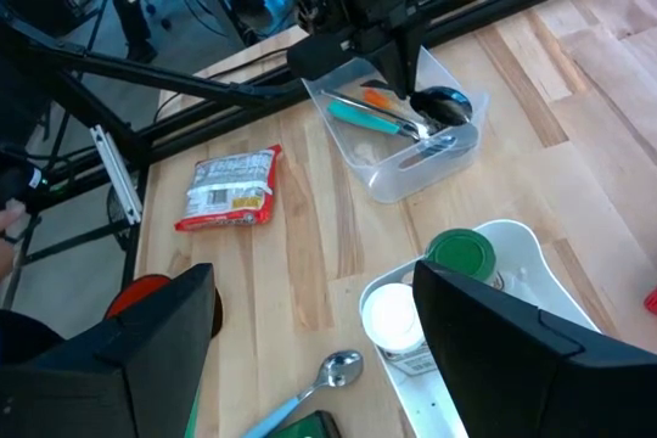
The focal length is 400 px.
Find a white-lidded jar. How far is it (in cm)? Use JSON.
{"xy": [396, 313], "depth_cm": 26.0}
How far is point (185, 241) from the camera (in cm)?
53.6
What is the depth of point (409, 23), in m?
0.36
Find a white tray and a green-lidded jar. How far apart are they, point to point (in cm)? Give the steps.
White tray: pixel (531, 248), depth ≈ 28.7 cm
Green-lidded jar: pixel (460, 254), depth ≈ 26.1 cm
Difference across the image ≈ 6.4 cm
Depth difference = 28.7 - 26.1 = 2.6 cm
Total distance = √(difference across the image² + depth difference²) = √(6.4² + 2.6²) = 6.9 cm
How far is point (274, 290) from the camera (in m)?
0.44
